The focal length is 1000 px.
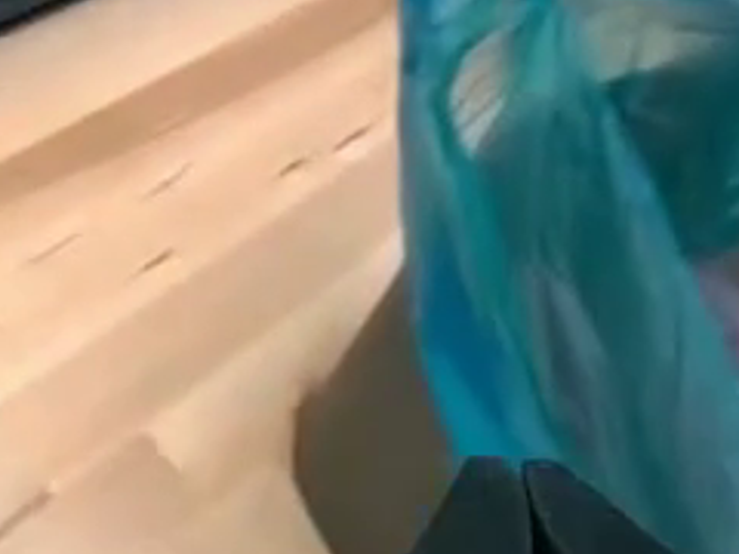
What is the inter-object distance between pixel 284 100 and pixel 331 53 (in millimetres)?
45

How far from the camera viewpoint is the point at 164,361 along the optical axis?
0.453m

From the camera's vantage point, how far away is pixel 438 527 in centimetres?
8.2

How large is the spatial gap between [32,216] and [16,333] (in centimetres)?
5.6

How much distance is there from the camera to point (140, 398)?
44.1cm

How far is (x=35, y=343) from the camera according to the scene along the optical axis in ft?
1.419

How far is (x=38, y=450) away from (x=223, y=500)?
0.262 ft

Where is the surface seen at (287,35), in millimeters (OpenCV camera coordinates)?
(-43, -130, 551)

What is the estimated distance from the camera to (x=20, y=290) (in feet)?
1.439

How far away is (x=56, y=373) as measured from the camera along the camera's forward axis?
431 mm

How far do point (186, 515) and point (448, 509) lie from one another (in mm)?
363

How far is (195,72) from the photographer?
518mm

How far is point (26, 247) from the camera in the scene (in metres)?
0.447

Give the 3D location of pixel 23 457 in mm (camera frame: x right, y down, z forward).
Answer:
(-141, 74, 412)

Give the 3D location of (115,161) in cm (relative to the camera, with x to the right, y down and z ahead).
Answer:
(-11.9, -5.4, 48.1)

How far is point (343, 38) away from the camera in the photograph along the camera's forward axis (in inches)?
22.31

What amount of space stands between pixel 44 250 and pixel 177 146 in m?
0.086
